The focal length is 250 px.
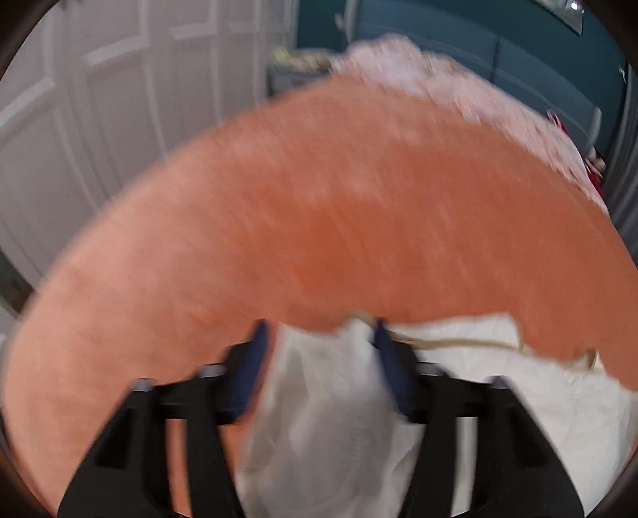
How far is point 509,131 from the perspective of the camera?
78.3cm

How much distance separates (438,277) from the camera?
232 mm

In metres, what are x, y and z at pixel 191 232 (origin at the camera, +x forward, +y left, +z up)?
(0.236, 0.136, 0.029)

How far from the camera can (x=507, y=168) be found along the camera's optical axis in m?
0.497

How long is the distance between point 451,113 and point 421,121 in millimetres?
367

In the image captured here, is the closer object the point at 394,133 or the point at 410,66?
the point at 394,133

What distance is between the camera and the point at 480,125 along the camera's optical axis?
2.509 feet

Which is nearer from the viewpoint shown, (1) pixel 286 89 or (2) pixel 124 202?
(2) pixel 124 202

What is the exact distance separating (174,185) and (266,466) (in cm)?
33.5

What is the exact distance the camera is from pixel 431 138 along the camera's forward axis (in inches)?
19.87

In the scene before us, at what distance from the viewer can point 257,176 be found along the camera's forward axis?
12.16 inches

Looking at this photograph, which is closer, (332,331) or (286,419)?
(286,419)

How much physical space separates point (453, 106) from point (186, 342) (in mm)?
1196

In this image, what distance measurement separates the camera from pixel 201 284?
20.0cm

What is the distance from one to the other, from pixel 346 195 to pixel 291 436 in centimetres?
26.5

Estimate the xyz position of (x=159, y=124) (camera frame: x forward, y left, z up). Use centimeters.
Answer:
(75.1, 66.9, 56.6)

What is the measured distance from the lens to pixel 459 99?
0.794 m

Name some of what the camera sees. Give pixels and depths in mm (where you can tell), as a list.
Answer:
- white quilted garment (555, 405)
- orange plush bed cover (359, 207): 288 mm
- crumpled pink cloth (459, 92): 797 mm
